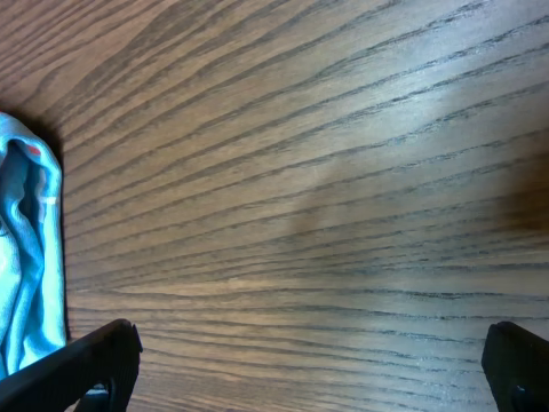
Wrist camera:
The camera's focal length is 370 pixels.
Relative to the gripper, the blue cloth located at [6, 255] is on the left.
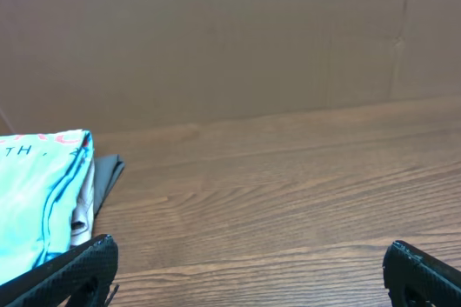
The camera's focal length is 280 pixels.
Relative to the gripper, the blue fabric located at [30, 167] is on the left.
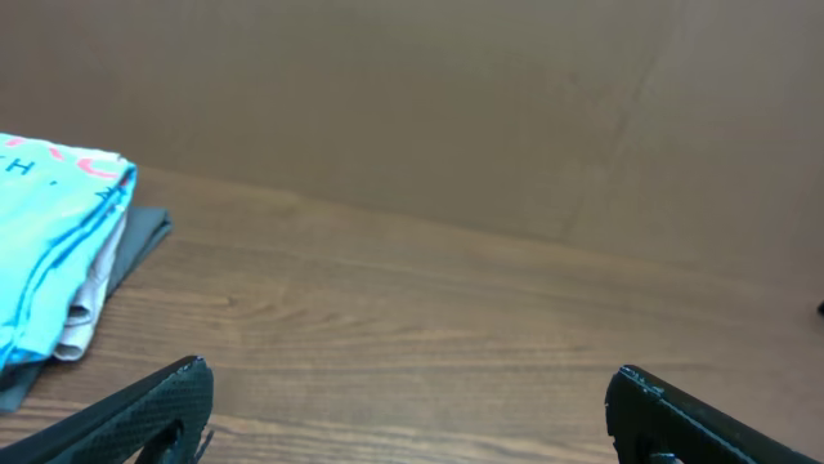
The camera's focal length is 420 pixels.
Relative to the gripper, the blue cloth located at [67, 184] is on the left.
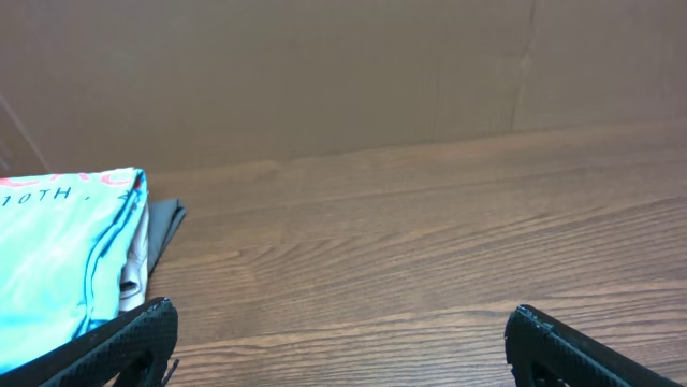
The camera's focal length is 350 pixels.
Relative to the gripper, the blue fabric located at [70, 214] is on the left.
